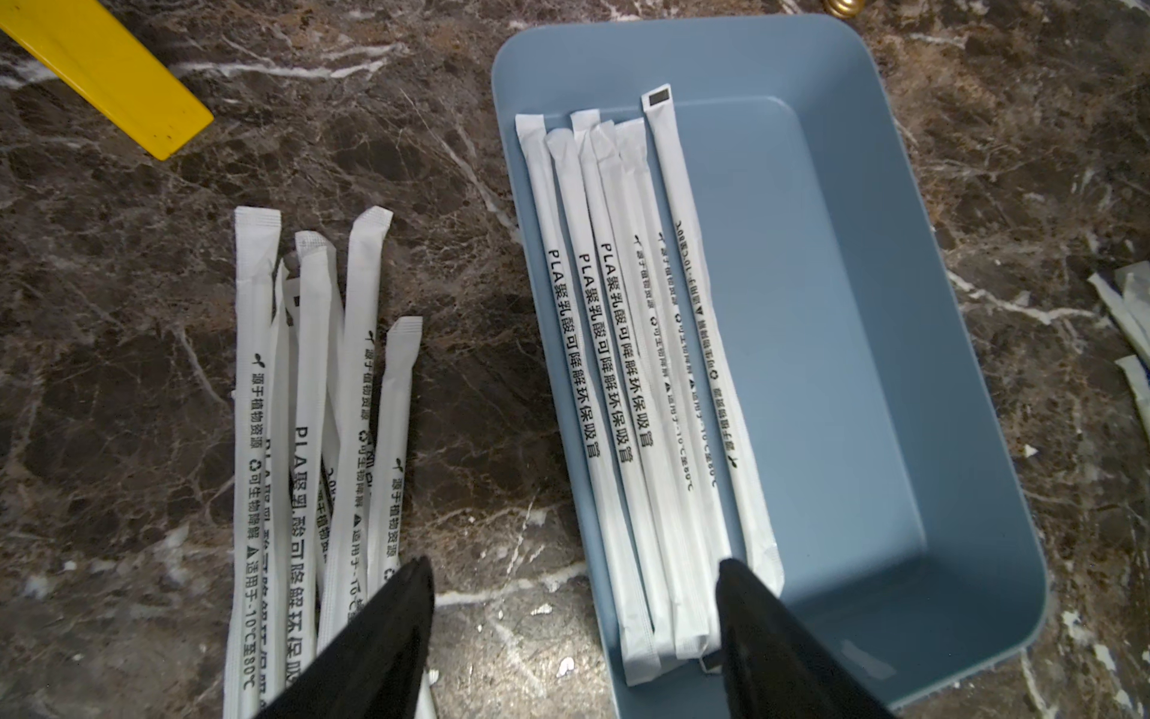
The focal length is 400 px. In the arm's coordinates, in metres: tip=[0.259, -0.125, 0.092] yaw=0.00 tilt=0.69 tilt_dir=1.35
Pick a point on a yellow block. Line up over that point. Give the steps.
Yellow block: at (145, 93)
Going straight down, the gripper lands at: (531, 514)
Offset right in the picture ≈ -0.161 m
Offset up in the picture ≈ 0.160 m
Picture right, in the arm's axes = (cos(yaw), sin(yaw)) = (cos(0.00), sin(0.00)) = (1.000, 0.000)
Picture up, in the arm's axes = (-sin(yaw), cos(yaw)) = (0.000, 1.000)
Move = offset right * picture right + offset up * picture up = -0.161 * (1.000, 0.000) + 0.160 * (0.000, 1.000) = (-0.161, 0.160) m
Target = tip + move = (0.259, -0.125) + (-0.161, 0.160) = (0.098, 0.035) m
Distance to move = sqrt((-0.161)^2 + 0.160^2) = 0.227 m
Already lined up (within 0.02 m)? 0.227 >= 0.02, so no
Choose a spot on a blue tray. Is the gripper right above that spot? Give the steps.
Blue tray: at (912, 555)
Going straight down, the gripper lands at: (531, 514)
Offset right in the picture ≈ 0.188 m
Offset up in the picture ≈ -0.025 m
Picture right, in the arm's axes = (cos(yaw), sin(yaw)) = (cos(0.00), sin(0.00)) = (1.000, 0.000)
Picture up, in the arm's axes = (-sin(yaw), cos(yaw)) = (0.000, 1.000)
Move = offset right * picture right + offset up * picture up = 0.188 * (1.000, 0.000) + (-0.025) * (0.000, 1.000) = (0.188, -0.025) m
Target = tip + move = (0.259, -0.125) + (0.188, -0.025) = (0.447, -0.150) m
Distance to move = sqrt(0.188^2 + (-0.025)^2) = 0.190 m
Lined up (within 0.02 m)? 0.190 >= 0.02, so no
